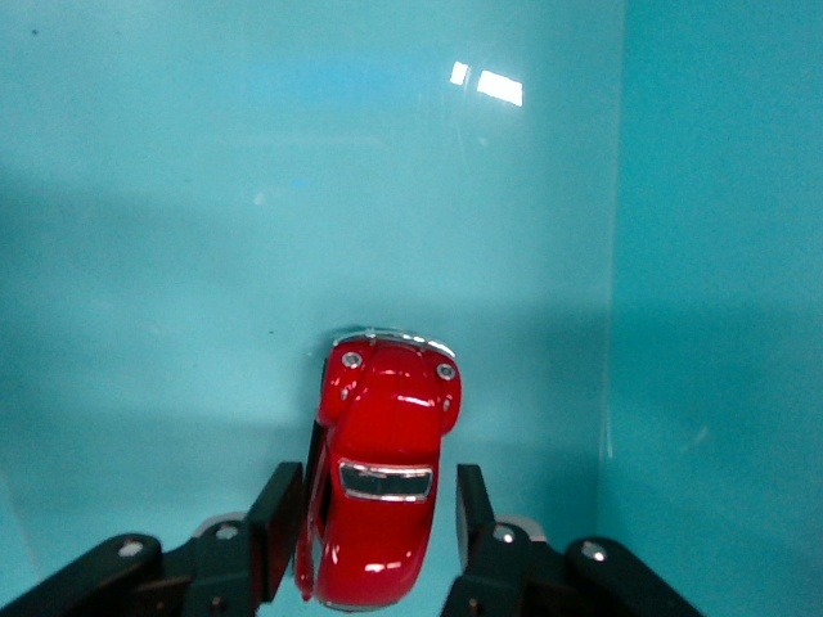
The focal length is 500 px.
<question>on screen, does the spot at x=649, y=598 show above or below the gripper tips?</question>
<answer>below</answer>
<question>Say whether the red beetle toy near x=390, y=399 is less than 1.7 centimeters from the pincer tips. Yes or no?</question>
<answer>no</answer>
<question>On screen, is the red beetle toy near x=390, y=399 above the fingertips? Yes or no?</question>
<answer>yes</answer>
